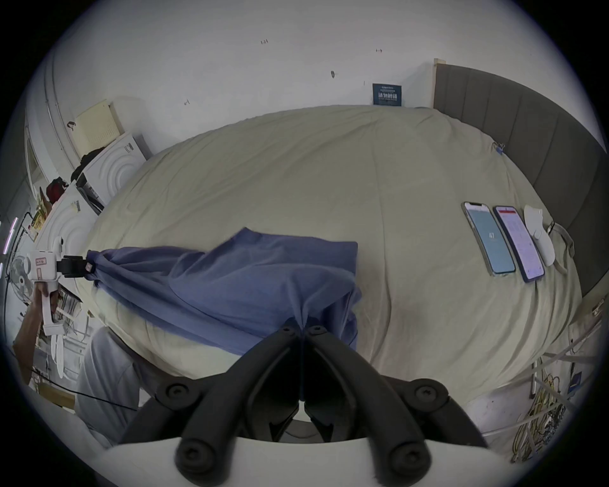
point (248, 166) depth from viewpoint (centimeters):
40.5
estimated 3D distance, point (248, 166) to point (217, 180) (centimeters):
8.5
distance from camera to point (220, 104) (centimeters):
85.7
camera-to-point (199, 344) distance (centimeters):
18.3
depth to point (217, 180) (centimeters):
39.8
